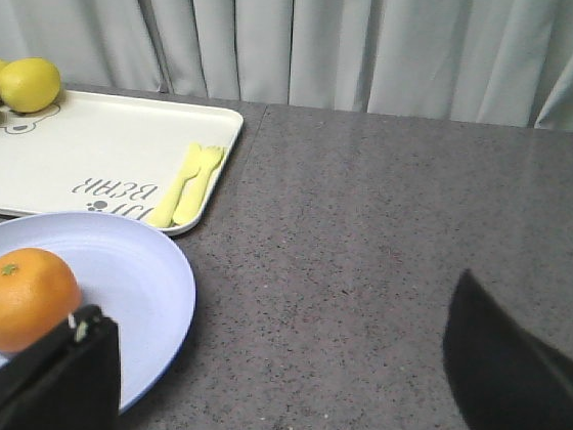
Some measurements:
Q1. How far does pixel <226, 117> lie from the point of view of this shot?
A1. approx. 0.662 m

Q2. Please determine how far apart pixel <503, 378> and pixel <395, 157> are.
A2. approx. 0.545 m

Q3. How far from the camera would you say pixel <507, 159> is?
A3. approx. 0.629 m

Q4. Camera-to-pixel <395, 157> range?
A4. approx. 0.619 m

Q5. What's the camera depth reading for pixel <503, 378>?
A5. approx. 0.092 m

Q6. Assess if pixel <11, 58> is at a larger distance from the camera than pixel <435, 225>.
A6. yes

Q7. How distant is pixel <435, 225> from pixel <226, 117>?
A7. approx. 0.306 m

